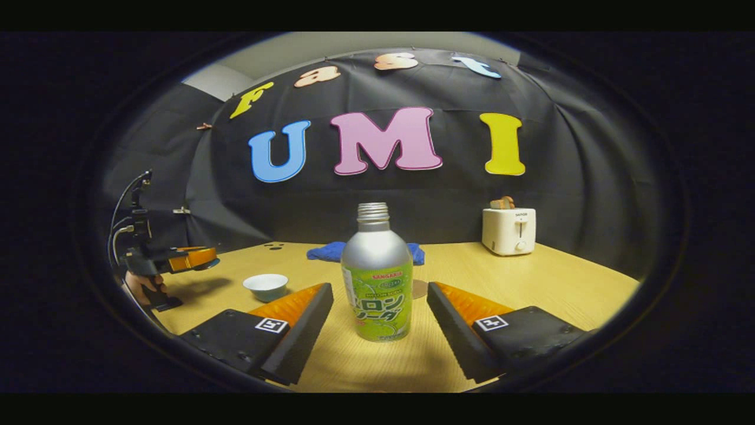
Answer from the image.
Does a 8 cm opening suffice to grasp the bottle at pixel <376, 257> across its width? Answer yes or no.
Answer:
yes
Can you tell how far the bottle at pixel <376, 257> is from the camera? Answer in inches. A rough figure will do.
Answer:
6
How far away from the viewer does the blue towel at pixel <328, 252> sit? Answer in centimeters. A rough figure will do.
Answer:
55
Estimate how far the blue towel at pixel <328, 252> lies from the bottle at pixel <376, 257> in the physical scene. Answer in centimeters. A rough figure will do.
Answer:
44
